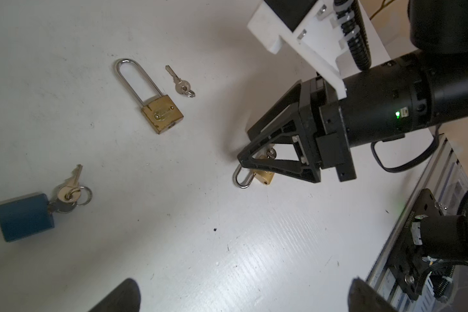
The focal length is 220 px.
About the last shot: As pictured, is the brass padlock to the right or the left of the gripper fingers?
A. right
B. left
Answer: B.
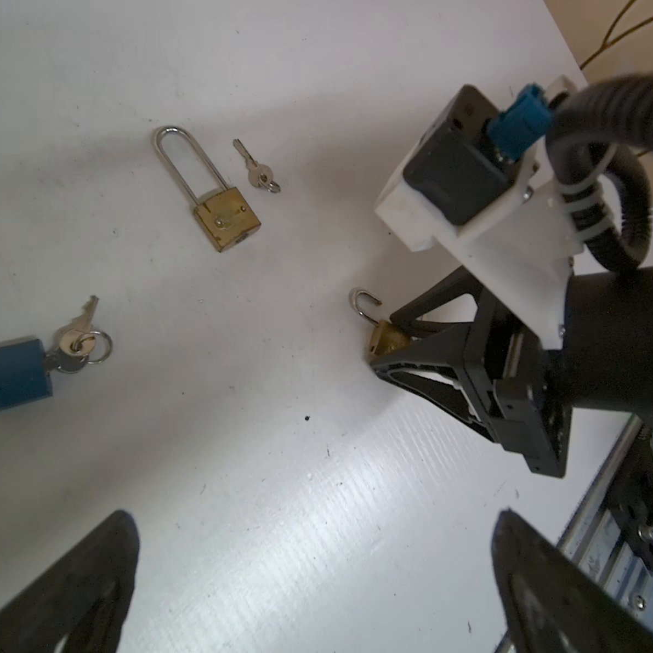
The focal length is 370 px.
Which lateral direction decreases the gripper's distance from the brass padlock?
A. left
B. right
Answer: A.
